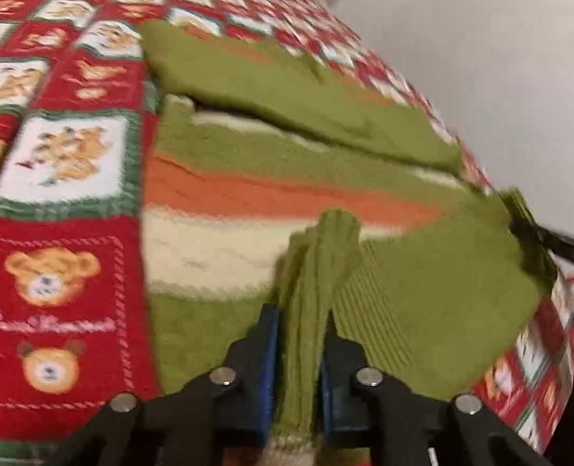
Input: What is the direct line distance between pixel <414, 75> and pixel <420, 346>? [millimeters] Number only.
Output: 1907
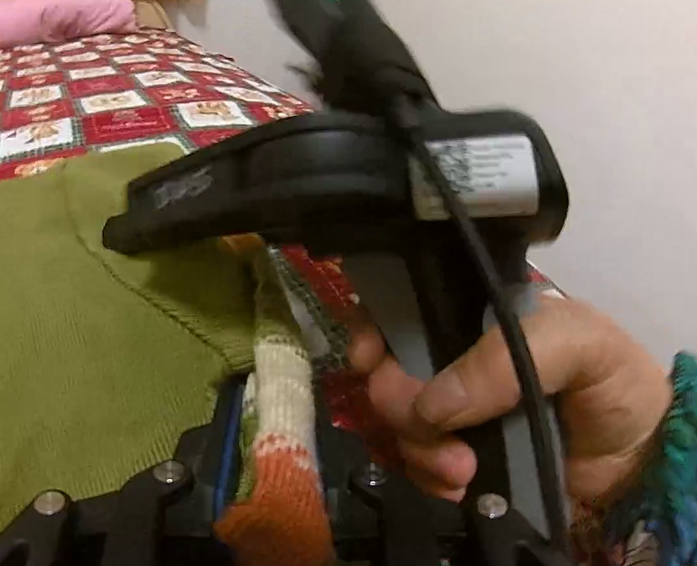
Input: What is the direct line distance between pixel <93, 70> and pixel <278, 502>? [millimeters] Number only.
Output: 672
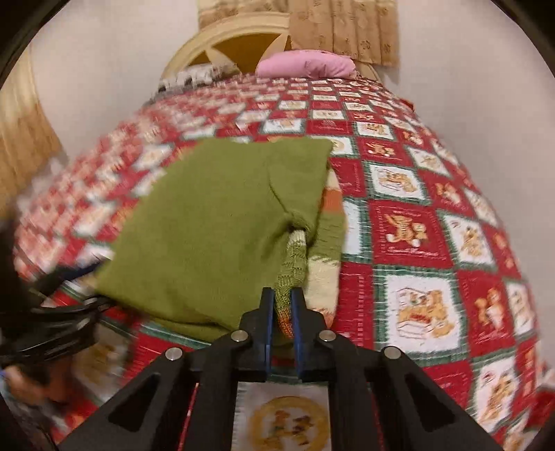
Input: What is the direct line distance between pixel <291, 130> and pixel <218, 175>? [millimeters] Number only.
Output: 220
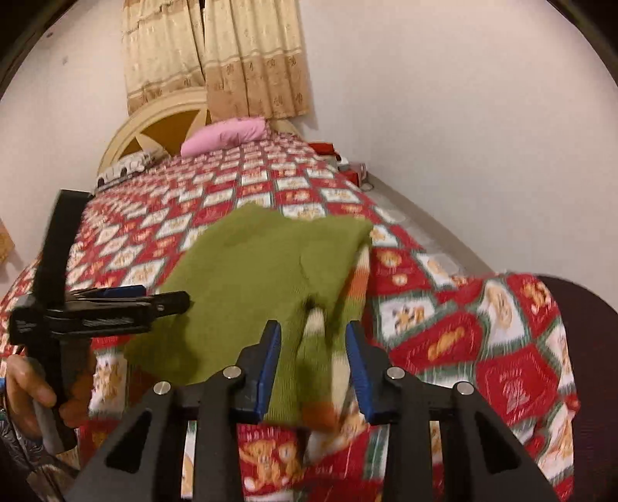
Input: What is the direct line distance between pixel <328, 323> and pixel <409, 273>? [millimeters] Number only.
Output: 169
